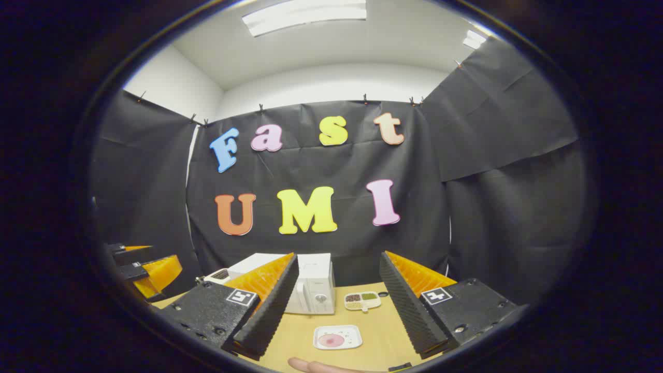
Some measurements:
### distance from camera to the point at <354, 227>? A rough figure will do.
Approximately 0.93 m.

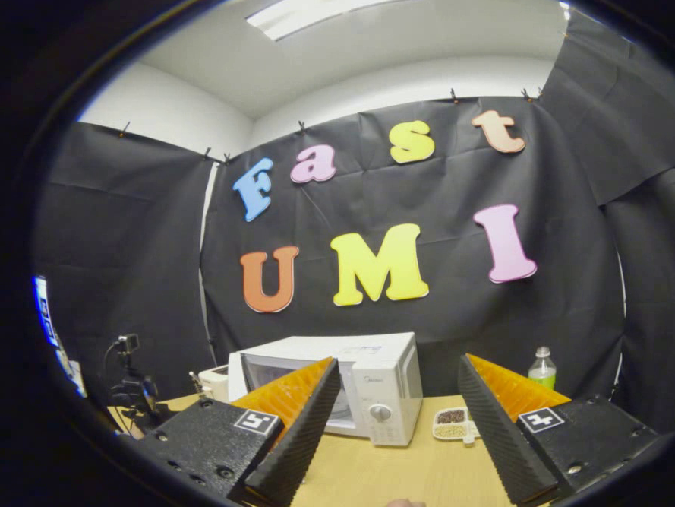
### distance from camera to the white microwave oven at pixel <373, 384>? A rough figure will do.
Approximately 0.38 m.

